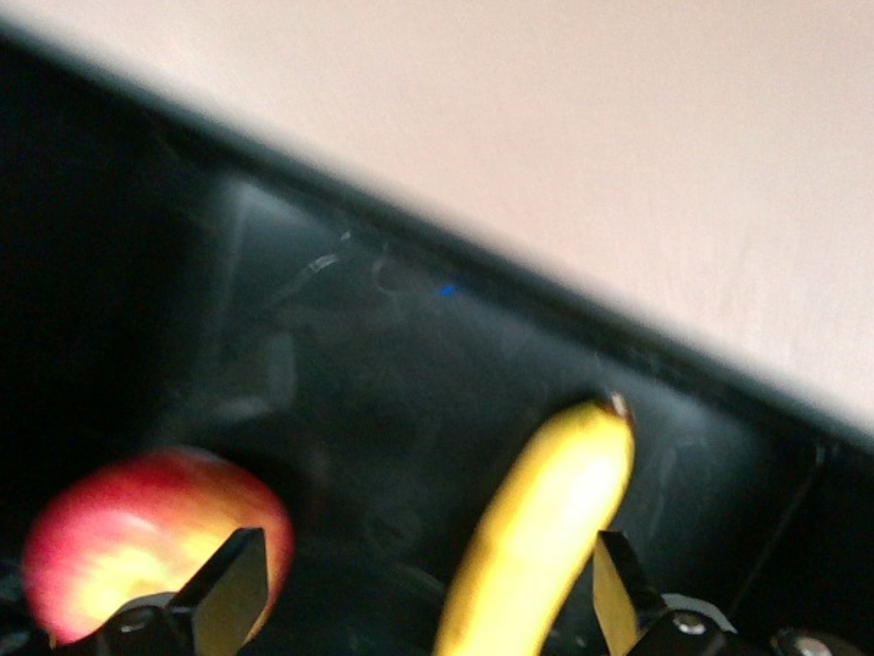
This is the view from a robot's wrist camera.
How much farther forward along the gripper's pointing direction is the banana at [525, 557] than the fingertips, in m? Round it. 0.04 m.
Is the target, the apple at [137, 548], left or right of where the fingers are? Left.
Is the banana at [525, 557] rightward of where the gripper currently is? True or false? True.
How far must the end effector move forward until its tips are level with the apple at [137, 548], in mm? 7 mm.
